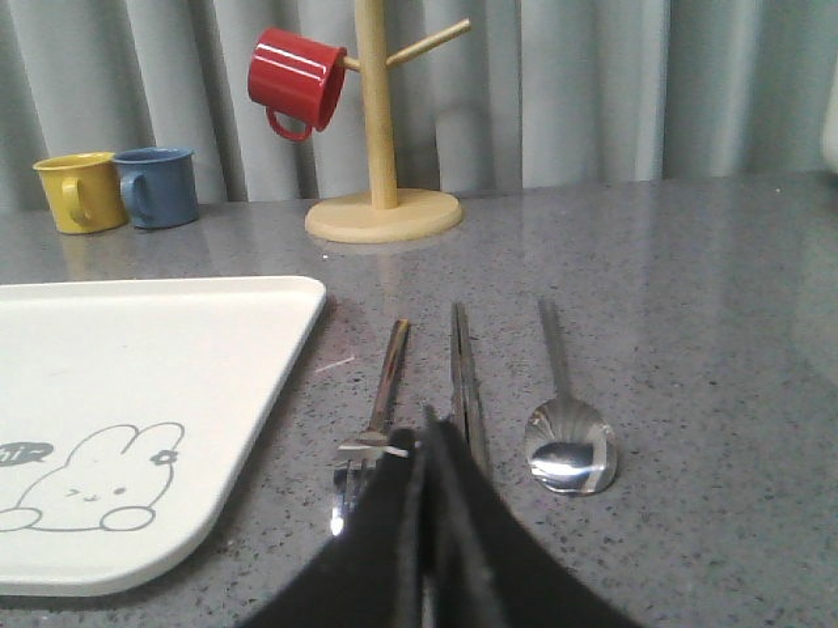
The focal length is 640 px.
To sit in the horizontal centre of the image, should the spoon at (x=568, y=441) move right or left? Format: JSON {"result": "left"}
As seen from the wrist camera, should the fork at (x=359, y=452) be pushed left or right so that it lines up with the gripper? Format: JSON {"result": "right"}
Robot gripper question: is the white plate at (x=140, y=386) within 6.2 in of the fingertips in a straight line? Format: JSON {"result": false}
